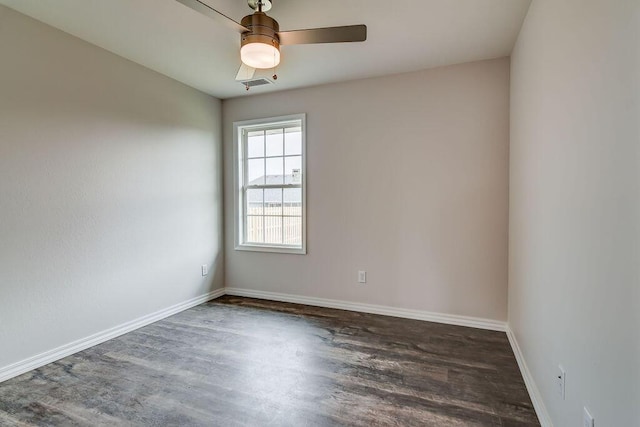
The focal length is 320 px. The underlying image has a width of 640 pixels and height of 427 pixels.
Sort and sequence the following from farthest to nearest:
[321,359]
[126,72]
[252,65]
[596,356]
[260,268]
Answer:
[260,268], [126,72], [321,359], [252,65], [596,356]

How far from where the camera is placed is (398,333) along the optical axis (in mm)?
2838

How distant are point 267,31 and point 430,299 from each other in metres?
2.66

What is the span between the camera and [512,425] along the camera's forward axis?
1663mm

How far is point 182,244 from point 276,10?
2.49m

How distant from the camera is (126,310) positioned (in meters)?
2.93

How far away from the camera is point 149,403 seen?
1863mm

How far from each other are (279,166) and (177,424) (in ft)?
9.02

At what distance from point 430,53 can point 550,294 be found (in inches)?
84.3

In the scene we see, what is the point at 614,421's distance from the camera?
3.13 feet

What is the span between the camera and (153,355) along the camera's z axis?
8.05 ft

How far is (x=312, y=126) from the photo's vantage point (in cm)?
357

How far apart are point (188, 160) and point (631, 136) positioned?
140 inches

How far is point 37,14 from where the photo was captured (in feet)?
7.25

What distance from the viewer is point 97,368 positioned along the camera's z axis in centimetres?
226

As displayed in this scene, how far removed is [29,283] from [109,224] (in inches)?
27.1

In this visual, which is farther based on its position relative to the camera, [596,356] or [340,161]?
[340,161]

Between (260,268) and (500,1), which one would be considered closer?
(500,1)

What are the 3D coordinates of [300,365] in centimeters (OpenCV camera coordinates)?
(-14, 108, 229)

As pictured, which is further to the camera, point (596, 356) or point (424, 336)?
point (424, 336)

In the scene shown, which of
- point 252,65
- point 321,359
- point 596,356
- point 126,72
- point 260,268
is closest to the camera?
point 596,356

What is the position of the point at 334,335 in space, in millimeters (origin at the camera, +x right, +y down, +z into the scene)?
(126, 1063, 2797)

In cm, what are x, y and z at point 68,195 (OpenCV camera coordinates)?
(-194, -14, 248)
